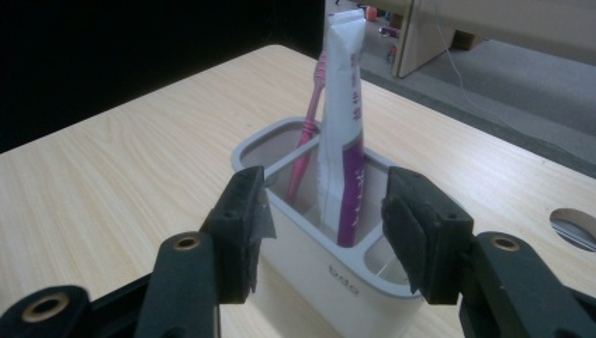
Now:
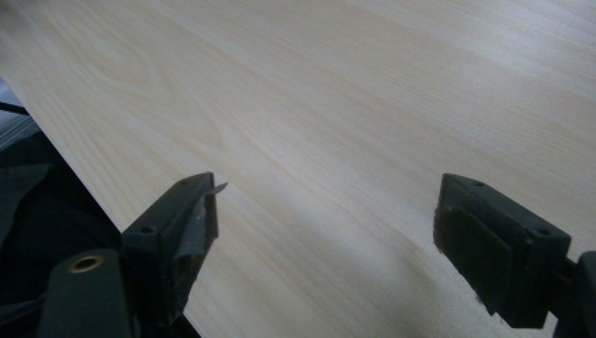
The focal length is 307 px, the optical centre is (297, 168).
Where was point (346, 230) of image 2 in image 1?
out of view
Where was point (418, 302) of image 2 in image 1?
out of view
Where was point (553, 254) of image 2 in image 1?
on the gripper
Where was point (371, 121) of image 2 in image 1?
out of view
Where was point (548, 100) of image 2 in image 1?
out of view
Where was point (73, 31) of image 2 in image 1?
out of view
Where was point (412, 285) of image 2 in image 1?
out of view
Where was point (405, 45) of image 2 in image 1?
out of view
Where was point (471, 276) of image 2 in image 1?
on the gripper
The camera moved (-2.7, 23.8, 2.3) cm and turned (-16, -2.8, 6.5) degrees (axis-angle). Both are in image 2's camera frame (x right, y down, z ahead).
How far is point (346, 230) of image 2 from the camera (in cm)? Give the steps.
Match in image 1: out of view, so can't triangulate
Estimated depth ≈ 13.0 cm
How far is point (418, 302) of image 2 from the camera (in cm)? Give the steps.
Match in image 1: out of view, so can't triangulate
Estimated depth ≈ 11.3 cm
